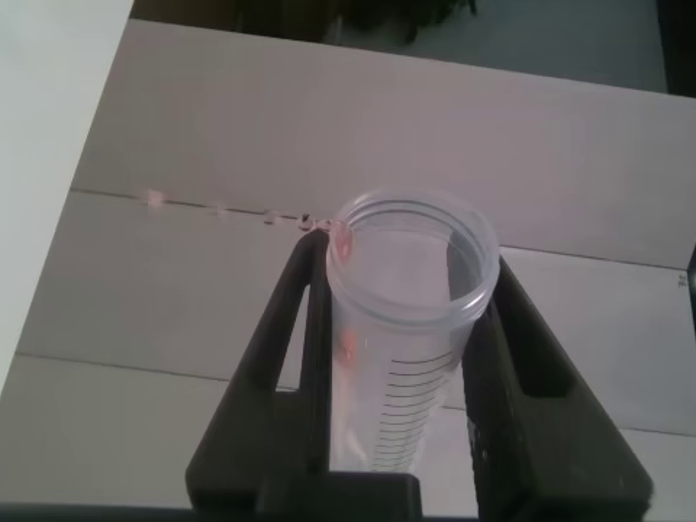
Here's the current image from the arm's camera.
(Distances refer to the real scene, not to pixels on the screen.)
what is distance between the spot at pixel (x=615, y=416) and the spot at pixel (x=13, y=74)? Roughly 124.2 centimetres.
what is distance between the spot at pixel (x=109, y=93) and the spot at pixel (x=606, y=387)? Roughly 134.1 centimetres.
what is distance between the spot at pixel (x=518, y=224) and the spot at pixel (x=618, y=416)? Roughly 51.0 centimetres.
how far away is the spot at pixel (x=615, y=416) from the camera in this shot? Roughly 107.9 centimetres.
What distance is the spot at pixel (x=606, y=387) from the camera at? Roughly 110.4 centimetres.
